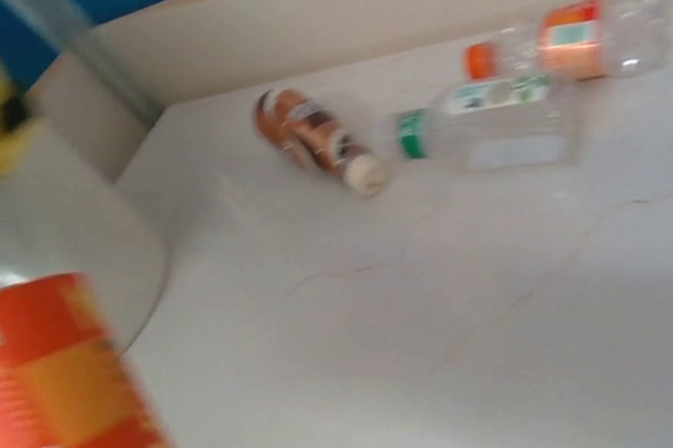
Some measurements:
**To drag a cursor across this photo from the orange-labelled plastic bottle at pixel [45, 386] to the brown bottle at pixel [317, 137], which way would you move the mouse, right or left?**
right

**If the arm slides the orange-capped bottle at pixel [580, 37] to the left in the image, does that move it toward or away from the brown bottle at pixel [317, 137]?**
toward

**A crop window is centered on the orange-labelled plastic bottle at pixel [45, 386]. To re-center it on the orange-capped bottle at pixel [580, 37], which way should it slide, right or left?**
right

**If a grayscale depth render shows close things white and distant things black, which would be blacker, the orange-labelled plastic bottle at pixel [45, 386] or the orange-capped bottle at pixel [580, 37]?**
the orange-capped bottle

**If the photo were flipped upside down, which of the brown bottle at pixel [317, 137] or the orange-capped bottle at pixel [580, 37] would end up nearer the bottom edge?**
the orange-capped bottle

